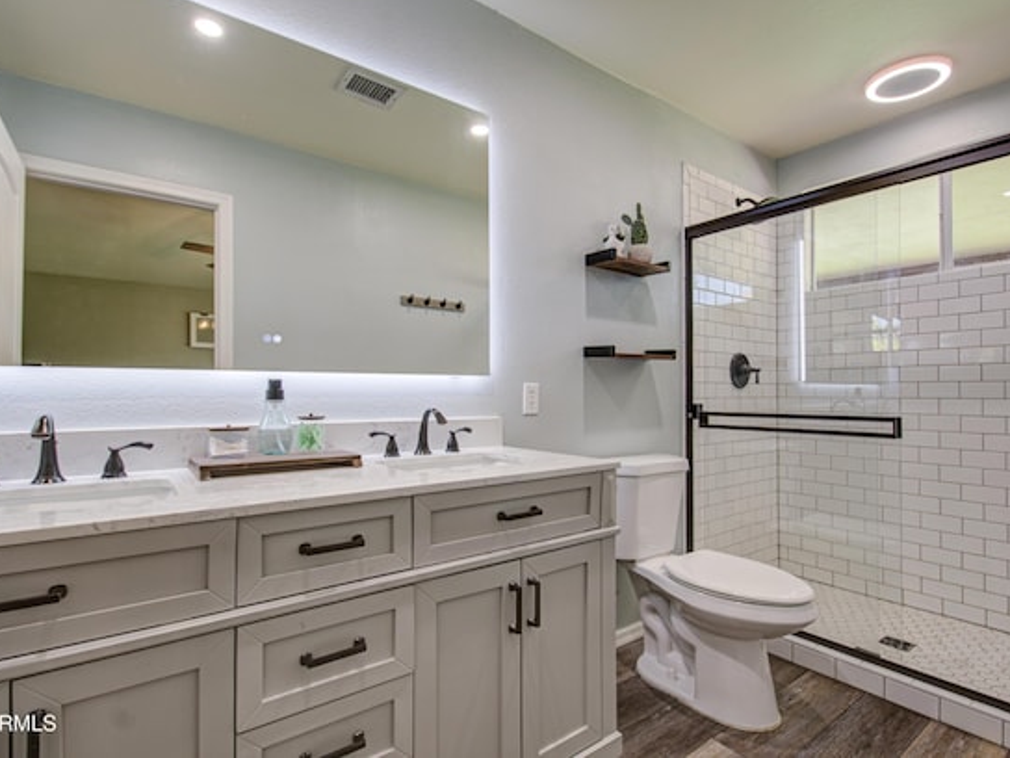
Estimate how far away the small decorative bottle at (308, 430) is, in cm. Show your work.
Edge pixels: (310, 412), (310, 452)
Real span ~ 11.1 cm
Span in pixels = 452 - 412 = 40 px
Focal length ~ 550 px
Distance from the camera = focal length * real span / span in pixels = 550 * 11.1 / 40 = 152.6 cm
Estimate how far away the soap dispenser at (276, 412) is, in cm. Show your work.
Edge pixels: (275, 377), (275, 455)
Real span ~ 21.1 cm
Span in pixels = 455 - 377 = 78 px
Distance from the camera = focal length * real span / span in pixels = 550 * 21.1 / 78 = 148.8 cm
